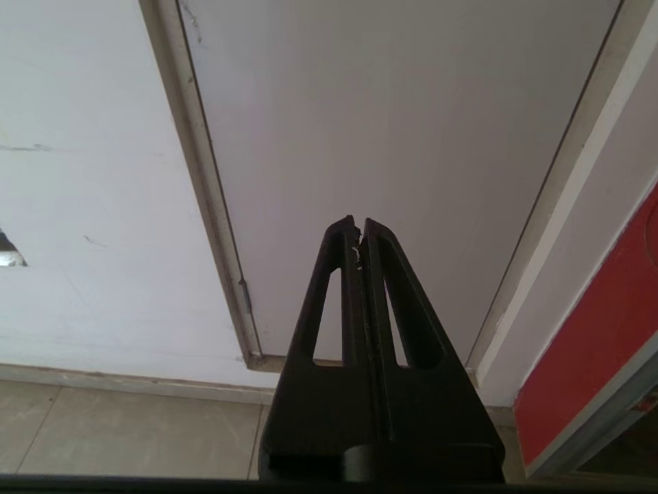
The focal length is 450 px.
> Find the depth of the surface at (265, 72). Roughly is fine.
57 cm
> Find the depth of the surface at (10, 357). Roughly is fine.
117 cm
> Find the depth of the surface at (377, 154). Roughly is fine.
64 cm
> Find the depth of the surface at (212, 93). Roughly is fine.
59 cm
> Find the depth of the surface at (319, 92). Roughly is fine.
58 cm
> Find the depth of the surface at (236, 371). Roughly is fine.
111 cm
